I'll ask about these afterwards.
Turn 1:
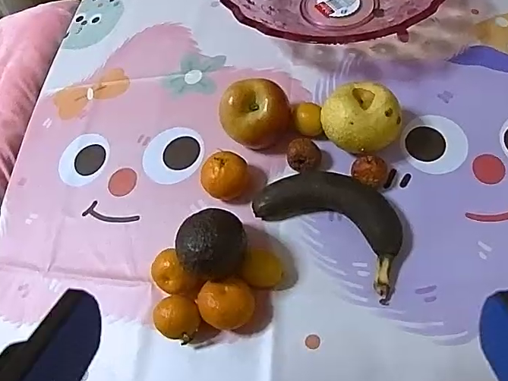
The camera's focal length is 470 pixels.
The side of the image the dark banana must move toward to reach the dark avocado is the left.
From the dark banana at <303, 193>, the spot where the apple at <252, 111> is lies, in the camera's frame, 5 centimeters left, 7 centimeters up and 2 centimeters forward.
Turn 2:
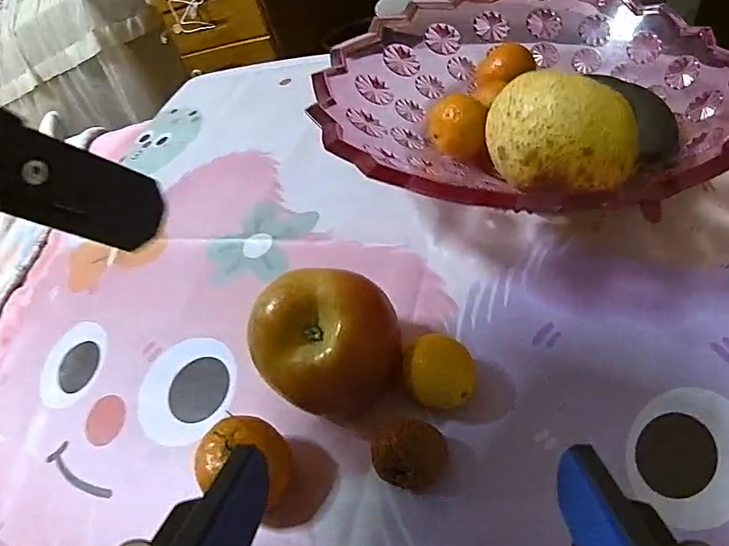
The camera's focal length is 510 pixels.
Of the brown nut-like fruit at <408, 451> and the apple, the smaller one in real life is the brown nut-like fruit.
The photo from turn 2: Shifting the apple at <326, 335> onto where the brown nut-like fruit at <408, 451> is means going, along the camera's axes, 3 centimeters right, 5 centimeters down and 1 centimeter back.
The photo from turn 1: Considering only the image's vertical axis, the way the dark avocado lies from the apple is down.
